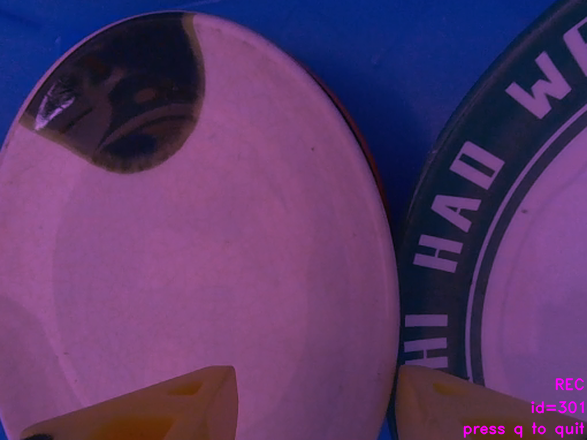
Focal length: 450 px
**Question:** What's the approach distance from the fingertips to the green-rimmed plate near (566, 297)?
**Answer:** 1.8 cm

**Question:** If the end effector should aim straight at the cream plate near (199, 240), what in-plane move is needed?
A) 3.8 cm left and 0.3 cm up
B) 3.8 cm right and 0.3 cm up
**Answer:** A) 3.8 cm left and 0.3 cm up

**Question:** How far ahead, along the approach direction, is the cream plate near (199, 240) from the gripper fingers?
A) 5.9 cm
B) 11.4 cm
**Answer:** A) 5.9 cm

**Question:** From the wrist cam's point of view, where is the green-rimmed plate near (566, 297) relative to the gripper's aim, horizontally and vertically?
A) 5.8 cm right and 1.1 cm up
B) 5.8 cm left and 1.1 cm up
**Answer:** A) 5.8 cm right and 1.1 cm up

